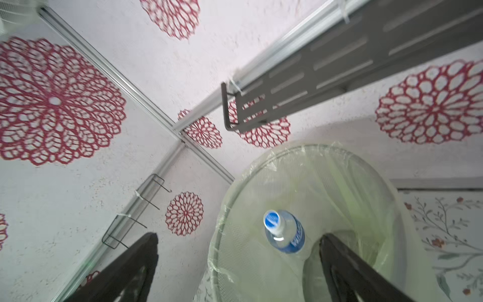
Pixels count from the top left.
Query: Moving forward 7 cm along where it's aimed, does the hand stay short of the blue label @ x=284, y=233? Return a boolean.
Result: true
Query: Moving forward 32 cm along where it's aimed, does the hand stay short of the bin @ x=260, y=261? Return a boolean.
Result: false
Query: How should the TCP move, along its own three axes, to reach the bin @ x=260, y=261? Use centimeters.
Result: 4.4 cm to the right, 24.9 cm down, 14.0 cm forward
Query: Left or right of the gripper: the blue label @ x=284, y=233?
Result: right
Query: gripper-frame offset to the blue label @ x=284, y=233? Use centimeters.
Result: 7.8 cm to the right, 16.3 cm down, 13.1 cm forward
